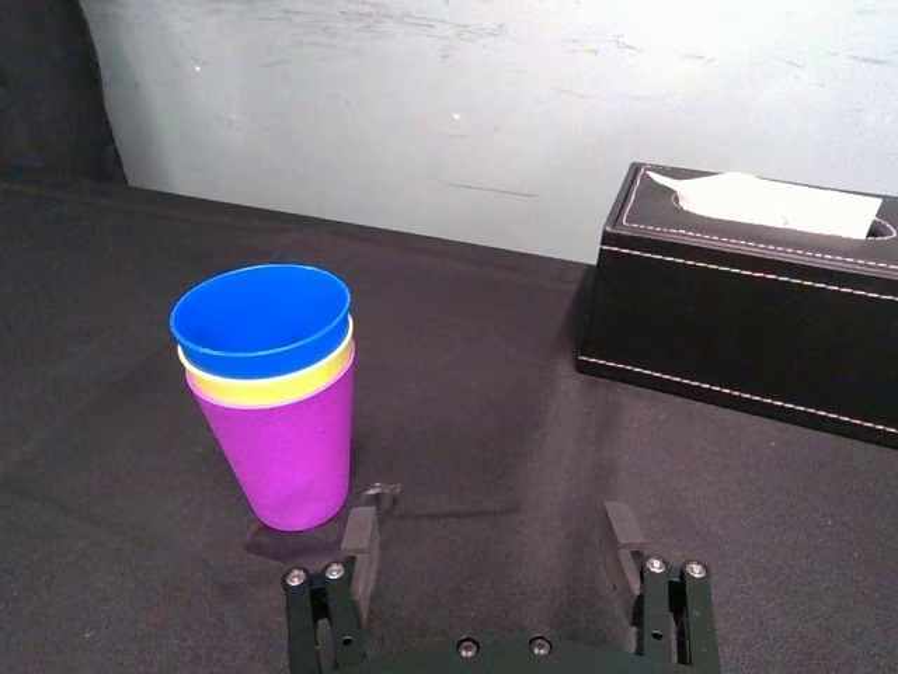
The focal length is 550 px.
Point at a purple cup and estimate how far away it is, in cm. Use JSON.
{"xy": [285, 450], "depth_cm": 20.6}
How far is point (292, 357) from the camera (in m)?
0.183
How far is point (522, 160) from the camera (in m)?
0.695
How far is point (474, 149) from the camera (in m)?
0.709
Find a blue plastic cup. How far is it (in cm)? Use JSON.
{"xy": [267, 319], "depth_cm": 22.8}
